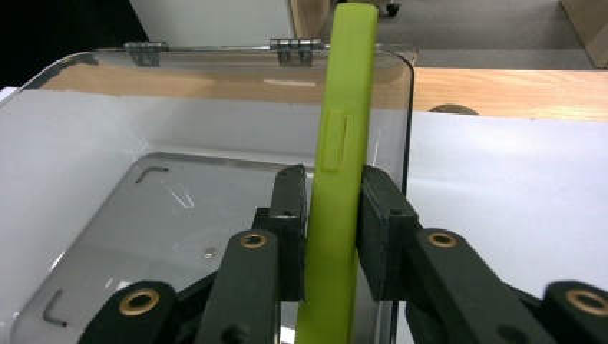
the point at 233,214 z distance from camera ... 226 mm
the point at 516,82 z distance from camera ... 300 mm
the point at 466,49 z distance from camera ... 1376 mm
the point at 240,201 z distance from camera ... 233 mm
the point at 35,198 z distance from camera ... 203 mm
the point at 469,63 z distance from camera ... 1314 mm
